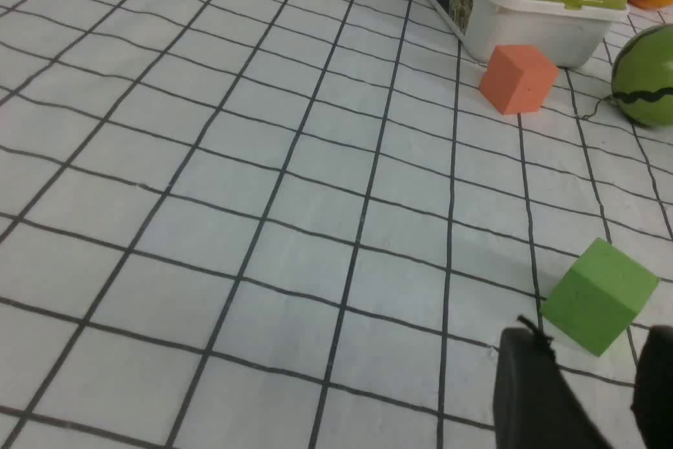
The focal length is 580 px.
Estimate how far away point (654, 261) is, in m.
0.35
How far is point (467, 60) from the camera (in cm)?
47.1
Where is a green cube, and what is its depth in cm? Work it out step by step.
Position in the image: (601, 295)
Endpoints: (569, 336), (629, 257)
Apparent size = sqrt((629 - 569)^2 + (336 - 257)^2) = 99 px
Actual size ≈ 4.8 cm
Depth = focal length * actual size / apparent size = 580 * 4.8 / 99 = 28.1 cm
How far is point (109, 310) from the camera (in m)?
0.24
